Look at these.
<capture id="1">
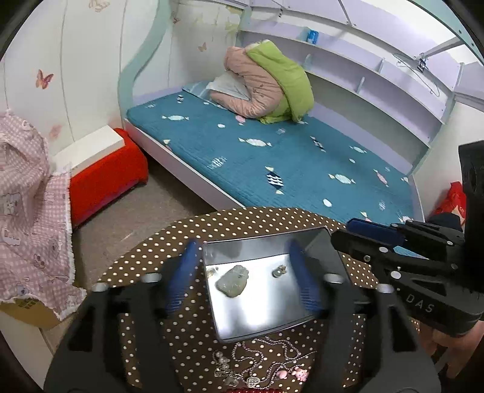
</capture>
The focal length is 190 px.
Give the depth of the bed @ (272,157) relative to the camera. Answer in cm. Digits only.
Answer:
89.1
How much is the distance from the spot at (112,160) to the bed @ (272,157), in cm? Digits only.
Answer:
85.9
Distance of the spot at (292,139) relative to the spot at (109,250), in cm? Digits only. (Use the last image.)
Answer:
125.6
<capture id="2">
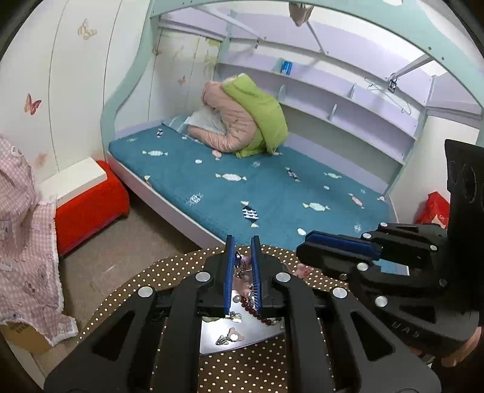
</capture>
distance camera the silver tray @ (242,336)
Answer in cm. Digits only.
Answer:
20.2
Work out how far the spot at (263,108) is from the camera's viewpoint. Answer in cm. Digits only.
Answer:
116.3
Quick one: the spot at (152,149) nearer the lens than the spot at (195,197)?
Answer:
no
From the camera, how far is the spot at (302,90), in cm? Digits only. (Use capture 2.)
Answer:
129.3
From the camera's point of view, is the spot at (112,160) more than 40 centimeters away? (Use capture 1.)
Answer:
yes
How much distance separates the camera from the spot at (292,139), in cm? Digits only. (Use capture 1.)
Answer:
107.0
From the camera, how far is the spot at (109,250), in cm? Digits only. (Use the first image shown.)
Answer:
80.3
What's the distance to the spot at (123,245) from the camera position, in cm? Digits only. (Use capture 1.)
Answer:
84.8
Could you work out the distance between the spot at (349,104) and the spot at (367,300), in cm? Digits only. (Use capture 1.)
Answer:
157.3
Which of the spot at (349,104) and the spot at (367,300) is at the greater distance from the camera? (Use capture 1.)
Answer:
spot at (349,104)
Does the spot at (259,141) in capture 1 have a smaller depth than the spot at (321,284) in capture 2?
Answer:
no
